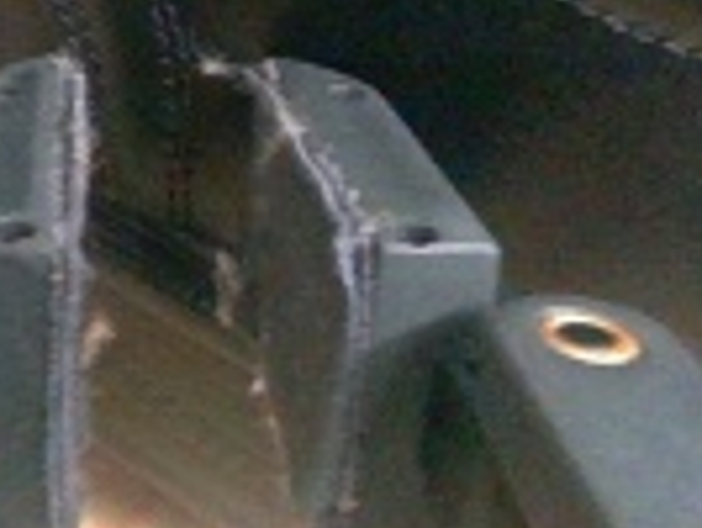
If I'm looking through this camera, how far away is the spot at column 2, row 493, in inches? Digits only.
3.1
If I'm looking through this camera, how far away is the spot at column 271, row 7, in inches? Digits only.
3.9
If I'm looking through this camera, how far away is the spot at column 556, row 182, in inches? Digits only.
4.1
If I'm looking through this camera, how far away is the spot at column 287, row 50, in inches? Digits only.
4.0
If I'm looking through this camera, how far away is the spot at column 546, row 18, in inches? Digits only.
3.7
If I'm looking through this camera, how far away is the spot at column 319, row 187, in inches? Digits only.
3.4
